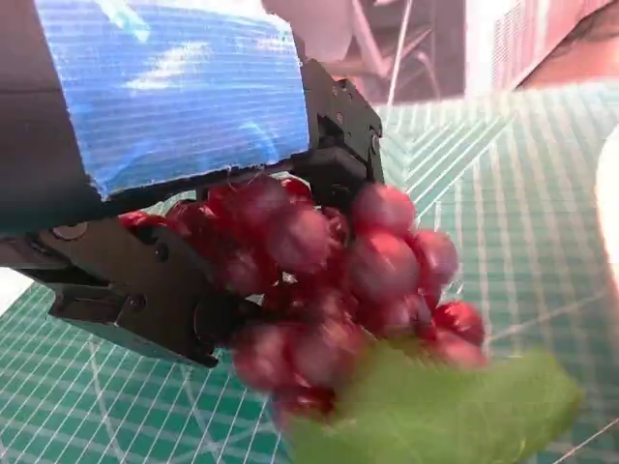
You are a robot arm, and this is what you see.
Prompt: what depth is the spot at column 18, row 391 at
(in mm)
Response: 176 millimetres

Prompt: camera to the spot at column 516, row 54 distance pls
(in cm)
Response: 172.4 centimetres

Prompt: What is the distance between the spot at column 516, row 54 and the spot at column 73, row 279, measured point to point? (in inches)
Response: 82.9 inches

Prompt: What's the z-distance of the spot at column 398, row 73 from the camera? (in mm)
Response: 1410 millimetres

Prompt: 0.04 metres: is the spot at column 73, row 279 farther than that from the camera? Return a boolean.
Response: true

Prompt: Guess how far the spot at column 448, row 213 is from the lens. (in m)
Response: 0.197 metres

